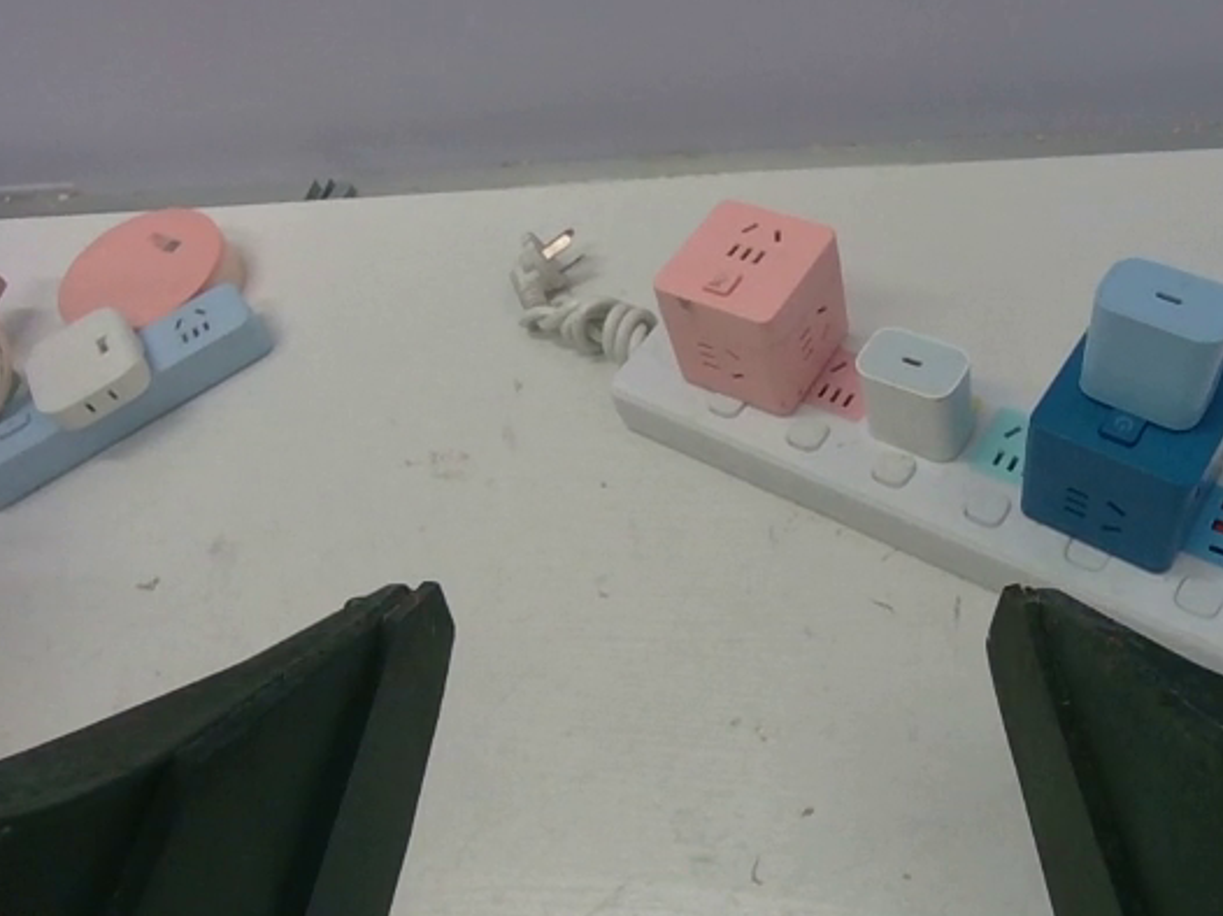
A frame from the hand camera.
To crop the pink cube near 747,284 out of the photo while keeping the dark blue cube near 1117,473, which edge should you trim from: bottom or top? top
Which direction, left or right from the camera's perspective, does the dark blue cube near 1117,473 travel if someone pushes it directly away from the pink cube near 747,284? right
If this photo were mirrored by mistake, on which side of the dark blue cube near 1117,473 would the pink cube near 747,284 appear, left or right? right
